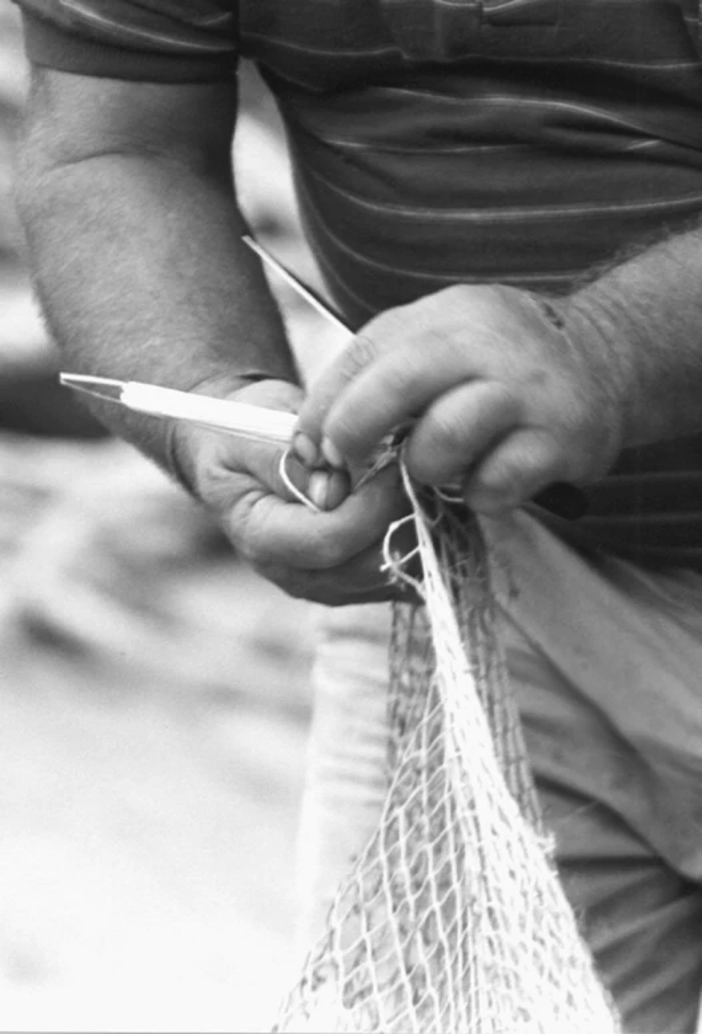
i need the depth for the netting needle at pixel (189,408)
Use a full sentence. The z-distance from the camera to the netting needle at pixel (189,408) is 118.1 cm.
